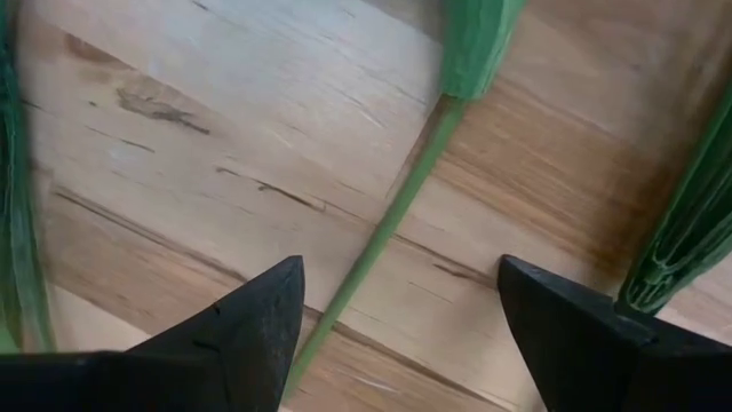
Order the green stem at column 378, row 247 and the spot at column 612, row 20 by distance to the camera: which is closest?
the spot at column 612, row 20
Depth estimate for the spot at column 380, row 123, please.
101 mm
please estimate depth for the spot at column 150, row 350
57 mm
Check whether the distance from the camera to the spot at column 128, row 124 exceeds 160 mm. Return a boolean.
false
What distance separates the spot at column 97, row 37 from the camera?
105 mm
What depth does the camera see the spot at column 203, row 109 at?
107 mm
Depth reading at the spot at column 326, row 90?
100 mm
